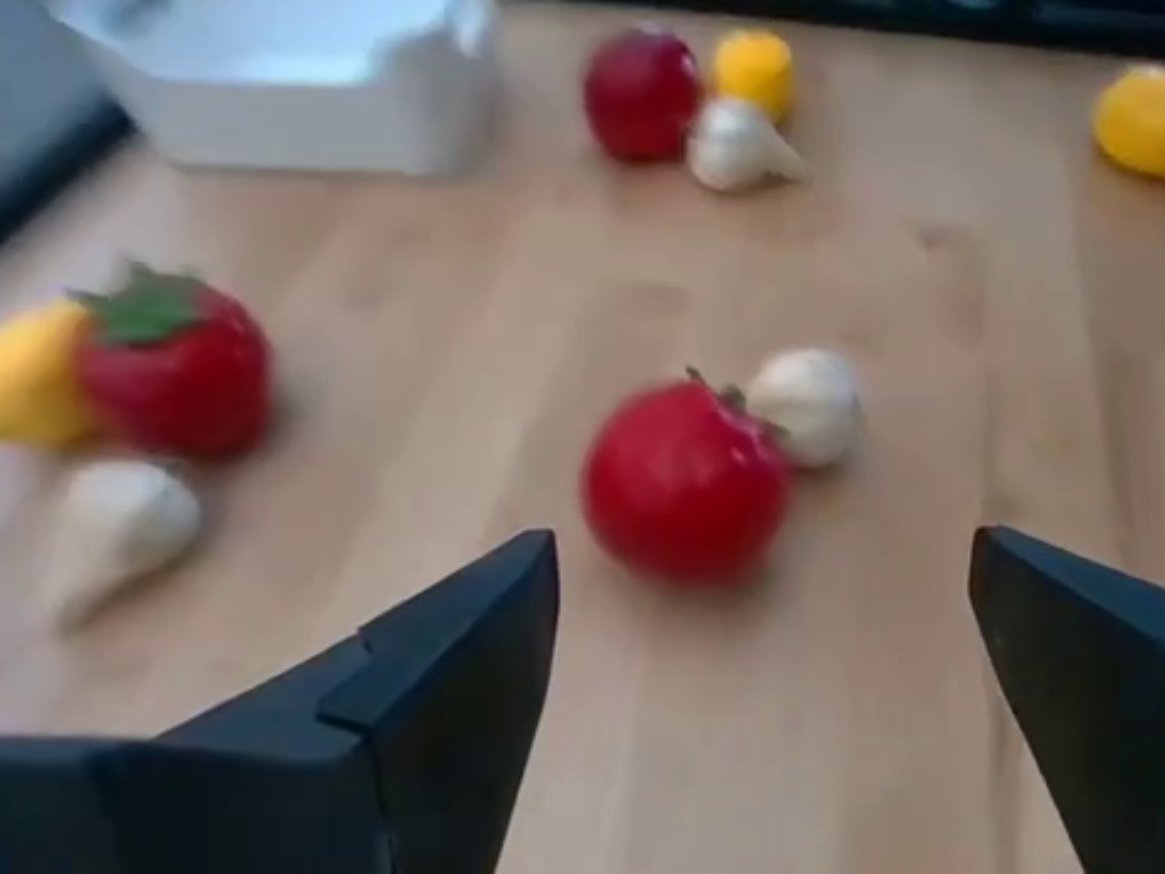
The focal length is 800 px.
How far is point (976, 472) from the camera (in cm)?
32.1
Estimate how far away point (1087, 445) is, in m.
0.329
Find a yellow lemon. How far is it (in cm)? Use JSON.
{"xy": [1156, 119], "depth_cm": 42.0}
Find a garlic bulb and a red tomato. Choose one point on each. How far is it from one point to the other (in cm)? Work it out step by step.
Garlic bulb: pixel (805, 401), depth ≈ 29.2 cm
Red tomato: pixel (684, 467), depth ≈ 24.8 cm
Gap in the image plane ≈ 4.9 cm
Depth gap = 29.2 − 24.8 = 4.4 cm
Total distance = √(gap in the image plane² + depth gap²) = √(4.9² + 4.4²) = 6.6 cm
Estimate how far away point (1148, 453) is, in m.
0.327
